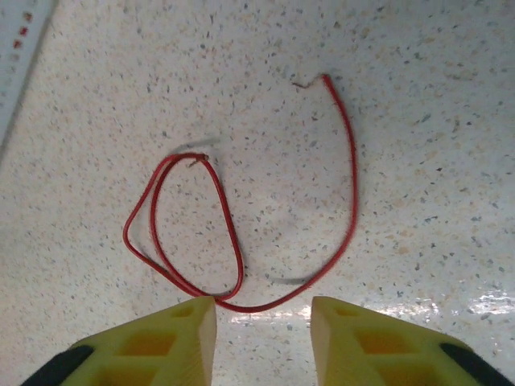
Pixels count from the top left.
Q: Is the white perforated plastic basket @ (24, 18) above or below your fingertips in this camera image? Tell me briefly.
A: The white perforated plastic basket @ (24, 18) appears above the fingertips in the camera image.
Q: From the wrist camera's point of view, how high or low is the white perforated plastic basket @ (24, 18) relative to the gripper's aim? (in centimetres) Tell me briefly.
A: Approximately 8.7 cm up.
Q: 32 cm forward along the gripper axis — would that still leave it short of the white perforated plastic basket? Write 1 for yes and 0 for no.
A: 0
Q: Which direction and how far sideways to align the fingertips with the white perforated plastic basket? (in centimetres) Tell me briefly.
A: From here, 16.0 cm left.
